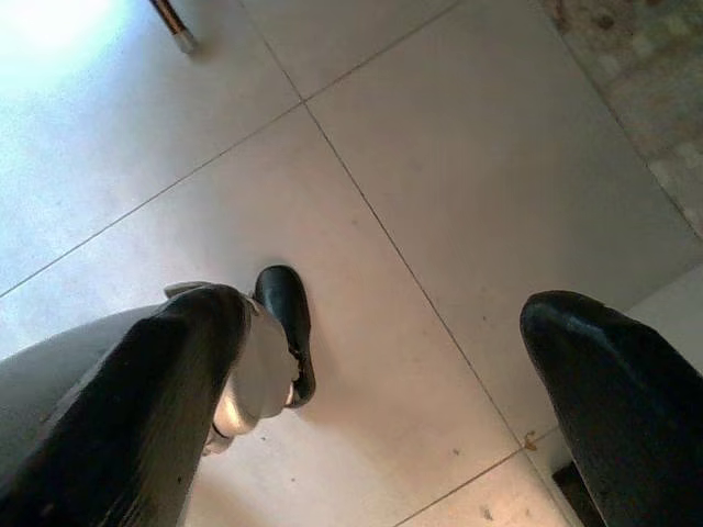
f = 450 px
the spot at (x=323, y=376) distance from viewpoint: 631 mm
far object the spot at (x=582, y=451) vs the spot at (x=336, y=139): the spot at (x=336, y=139)
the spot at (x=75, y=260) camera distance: 637 mm
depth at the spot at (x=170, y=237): 630 mm
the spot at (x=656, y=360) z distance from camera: 65 mm
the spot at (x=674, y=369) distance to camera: 64 mm
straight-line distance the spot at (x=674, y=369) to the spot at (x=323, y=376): 594 mm
